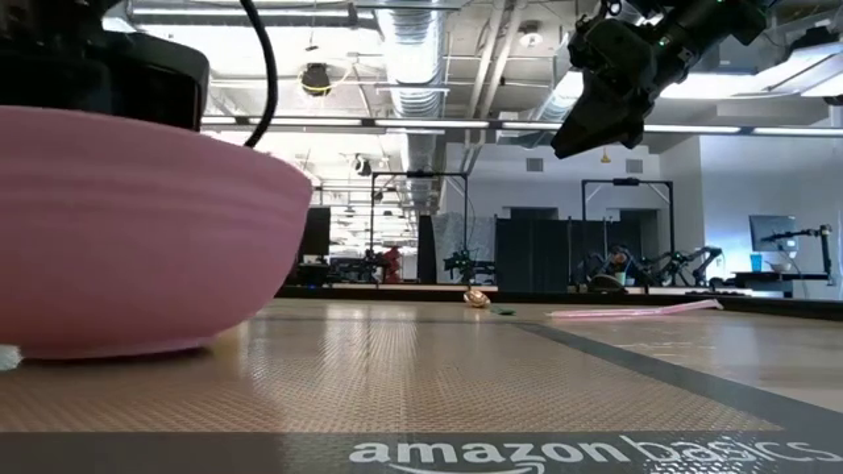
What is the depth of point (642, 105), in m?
0.45
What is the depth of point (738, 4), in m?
0.39
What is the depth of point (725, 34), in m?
0.41
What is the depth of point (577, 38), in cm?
44.7
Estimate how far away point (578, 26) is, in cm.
44.1
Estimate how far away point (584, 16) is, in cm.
42.9
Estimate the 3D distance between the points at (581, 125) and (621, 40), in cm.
8.9
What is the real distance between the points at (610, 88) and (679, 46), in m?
0.08
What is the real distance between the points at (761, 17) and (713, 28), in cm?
4.1
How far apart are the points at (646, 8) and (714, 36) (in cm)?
7.2
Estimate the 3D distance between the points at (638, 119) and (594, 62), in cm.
8.2
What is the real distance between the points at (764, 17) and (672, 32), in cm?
7.9
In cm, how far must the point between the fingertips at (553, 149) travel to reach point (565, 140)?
2.4
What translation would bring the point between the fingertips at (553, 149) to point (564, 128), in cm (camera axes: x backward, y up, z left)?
2.2, 1.7, -0.4
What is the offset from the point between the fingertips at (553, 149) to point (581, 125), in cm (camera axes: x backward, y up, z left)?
3.2, 1.7, -1.8
